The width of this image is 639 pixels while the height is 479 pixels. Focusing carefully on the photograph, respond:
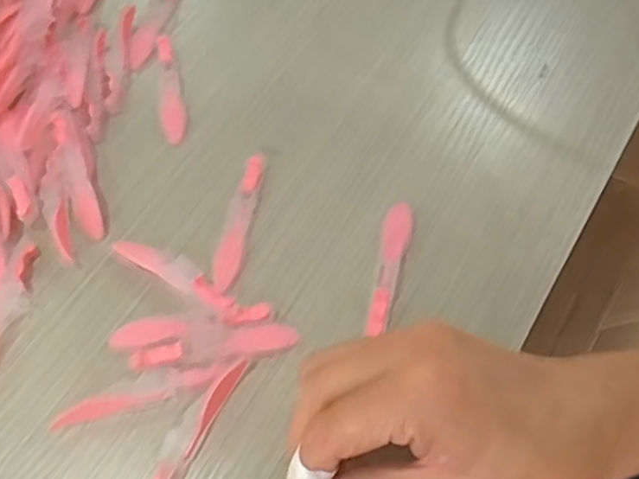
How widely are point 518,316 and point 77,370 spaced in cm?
21.2

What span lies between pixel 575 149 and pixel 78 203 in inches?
10.63

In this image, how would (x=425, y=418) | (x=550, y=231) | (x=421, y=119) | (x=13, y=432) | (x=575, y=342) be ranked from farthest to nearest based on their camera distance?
(x=575, y=342), (x=421, y=119), (x=550, y=231), (x=13, y=432), (x=425, y=418)

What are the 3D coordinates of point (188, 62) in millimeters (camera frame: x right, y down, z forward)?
(-80, -109, 399)

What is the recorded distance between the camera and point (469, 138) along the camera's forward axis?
1.184 ft

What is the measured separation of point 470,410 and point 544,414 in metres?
0.029

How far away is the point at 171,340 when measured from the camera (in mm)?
306

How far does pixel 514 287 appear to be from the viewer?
12.70 inches

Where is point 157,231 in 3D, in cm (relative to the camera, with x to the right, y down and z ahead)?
(-8.5, -0.4, 34.3)

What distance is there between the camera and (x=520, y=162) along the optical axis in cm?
35.5

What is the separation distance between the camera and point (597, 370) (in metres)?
0.260

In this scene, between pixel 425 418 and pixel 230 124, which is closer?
pixel 425 418

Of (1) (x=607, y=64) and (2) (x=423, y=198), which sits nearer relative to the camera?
(2) (x=423, y=198)

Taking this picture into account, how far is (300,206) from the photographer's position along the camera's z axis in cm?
34.8

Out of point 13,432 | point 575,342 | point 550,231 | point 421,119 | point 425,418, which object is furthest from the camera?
point 575,342

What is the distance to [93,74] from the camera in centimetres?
38.4

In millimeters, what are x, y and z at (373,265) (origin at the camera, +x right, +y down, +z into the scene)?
(27, 13, 330)

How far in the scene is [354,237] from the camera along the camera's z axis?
0.339 m

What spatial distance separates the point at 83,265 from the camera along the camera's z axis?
337 mm

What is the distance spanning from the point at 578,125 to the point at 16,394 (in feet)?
1.064

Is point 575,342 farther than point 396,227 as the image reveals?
Yes

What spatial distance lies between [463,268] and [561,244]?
4.9 cm

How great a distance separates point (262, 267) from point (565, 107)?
195 mm
